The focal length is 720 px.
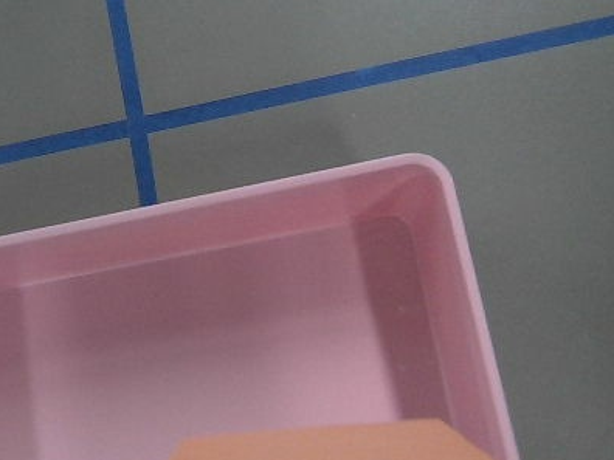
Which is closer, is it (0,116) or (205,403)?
(205,403)

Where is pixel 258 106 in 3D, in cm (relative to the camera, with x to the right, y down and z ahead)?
(-2.6, -6.7, 38.2)

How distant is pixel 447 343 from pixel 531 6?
0.180m

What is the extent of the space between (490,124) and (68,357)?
0.251m

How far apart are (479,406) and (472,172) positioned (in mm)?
128

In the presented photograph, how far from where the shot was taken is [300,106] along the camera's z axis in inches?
14.93

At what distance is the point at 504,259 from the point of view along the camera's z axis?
0.365 meters

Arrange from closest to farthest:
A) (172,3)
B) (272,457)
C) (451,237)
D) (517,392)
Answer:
1. (272,457)
2. (451,237)
3. (517,392)
4. (172,3)

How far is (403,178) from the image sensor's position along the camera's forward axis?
291 millimetres

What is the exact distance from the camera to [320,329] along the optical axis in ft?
1.200

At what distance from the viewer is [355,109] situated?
0.376m

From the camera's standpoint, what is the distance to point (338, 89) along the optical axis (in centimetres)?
37.9

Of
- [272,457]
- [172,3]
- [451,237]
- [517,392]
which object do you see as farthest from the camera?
[172,3]

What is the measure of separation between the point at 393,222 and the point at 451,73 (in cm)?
8.4

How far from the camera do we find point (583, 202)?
364 millimetres

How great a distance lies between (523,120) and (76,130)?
0.782ft

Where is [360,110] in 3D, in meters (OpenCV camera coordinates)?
(0.028, -0.063, 0.376)

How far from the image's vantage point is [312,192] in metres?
0.285

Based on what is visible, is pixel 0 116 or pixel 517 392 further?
pixel 0 116

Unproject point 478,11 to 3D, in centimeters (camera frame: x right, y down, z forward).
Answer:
(9.0, -11.5, 37.6)

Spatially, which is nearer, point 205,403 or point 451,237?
point 451,237

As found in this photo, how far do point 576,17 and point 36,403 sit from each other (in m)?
0.345

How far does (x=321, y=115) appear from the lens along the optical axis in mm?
378
